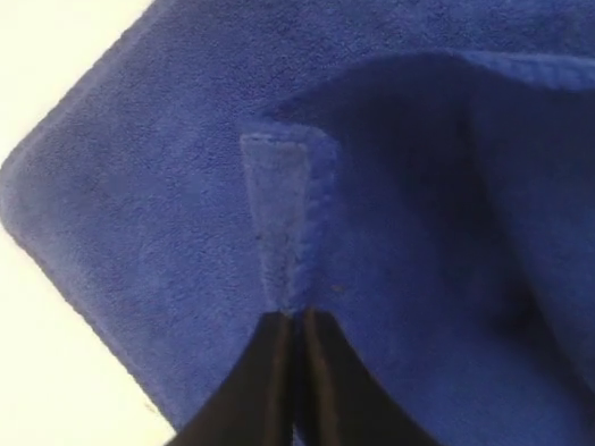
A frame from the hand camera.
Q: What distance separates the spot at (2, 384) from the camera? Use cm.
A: 22.5 centimetres
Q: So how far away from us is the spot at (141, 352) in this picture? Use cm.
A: 19.9 centimetres
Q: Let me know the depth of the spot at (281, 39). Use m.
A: 0.177 metres
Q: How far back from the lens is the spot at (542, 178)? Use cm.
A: 15.2 centimetres
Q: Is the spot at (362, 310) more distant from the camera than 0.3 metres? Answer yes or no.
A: No
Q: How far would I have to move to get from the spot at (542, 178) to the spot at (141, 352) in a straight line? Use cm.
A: 14.2 centimetres
